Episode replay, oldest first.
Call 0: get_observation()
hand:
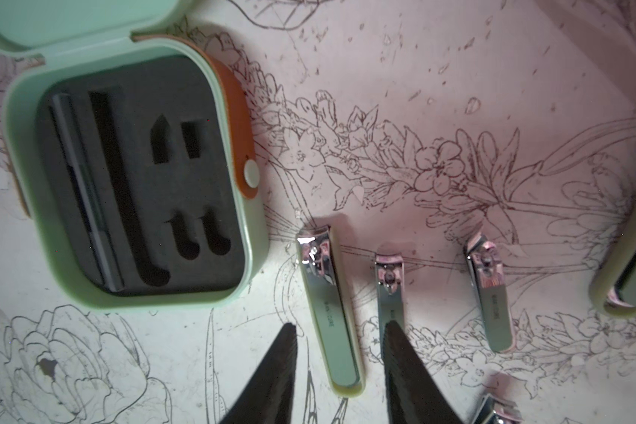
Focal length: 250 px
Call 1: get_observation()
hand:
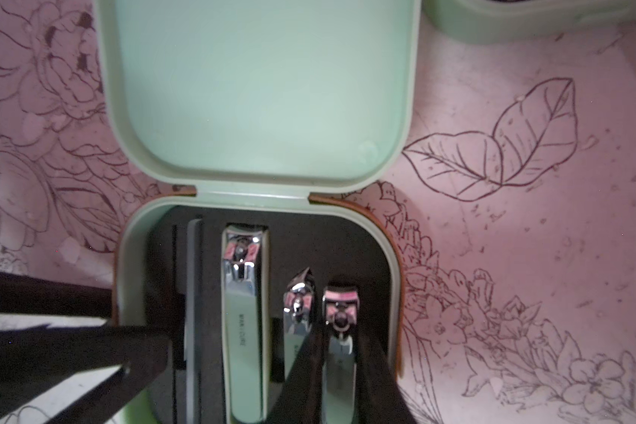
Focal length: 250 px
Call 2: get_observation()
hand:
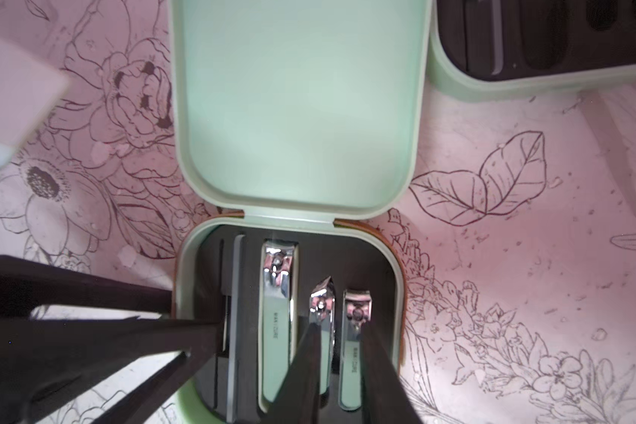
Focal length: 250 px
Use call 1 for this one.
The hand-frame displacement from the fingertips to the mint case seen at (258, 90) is 29 mm to the left, 78 mm up and 31 mm forward.
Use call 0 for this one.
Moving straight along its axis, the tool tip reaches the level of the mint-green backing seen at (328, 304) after 21 mm.
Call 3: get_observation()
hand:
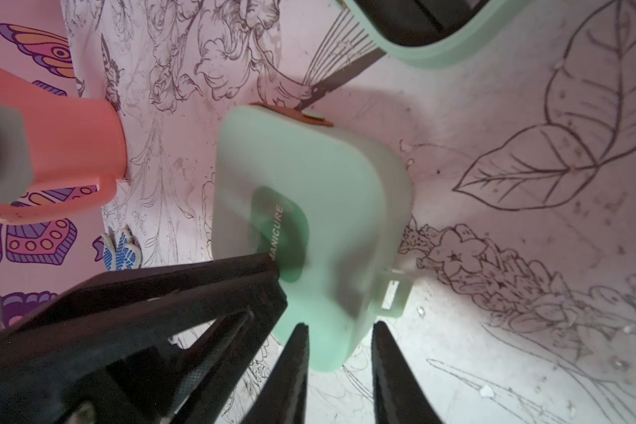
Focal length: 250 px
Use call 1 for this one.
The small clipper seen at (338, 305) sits 13 mm from the gripper's fingertips.
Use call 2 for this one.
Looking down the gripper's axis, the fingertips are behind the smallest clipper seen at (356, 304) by 21 mm.
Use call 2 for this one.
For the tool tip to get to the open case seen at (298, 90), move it 19 mm to the left, 76 mm up and 55 mm forward.
